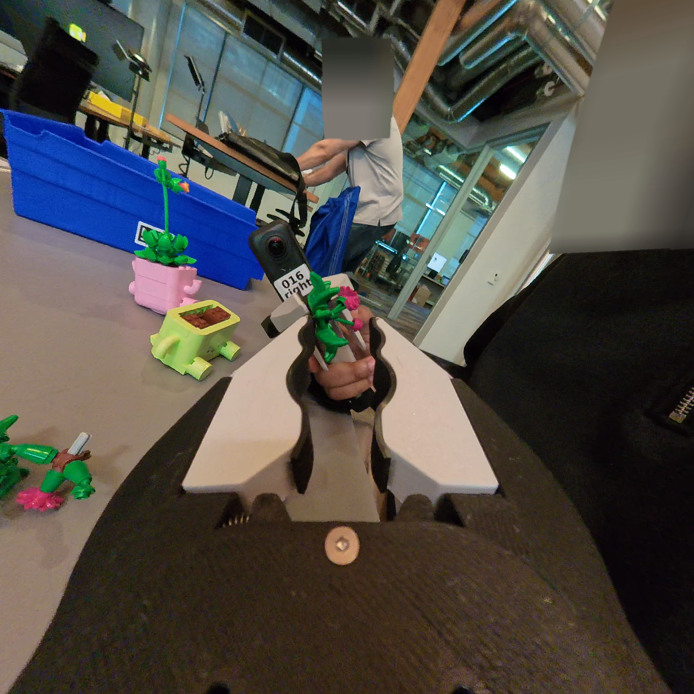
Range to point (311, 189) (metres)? 4.773 m.
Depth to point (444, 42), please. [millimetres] 2273 mm.
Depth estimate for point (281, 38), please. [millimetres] 4672 mm.
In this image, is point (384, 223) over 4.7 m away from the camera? No.
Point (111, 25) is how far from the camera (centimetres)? 394.0 cm.
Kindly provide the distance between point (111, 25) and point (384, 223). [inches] 210.2 in.
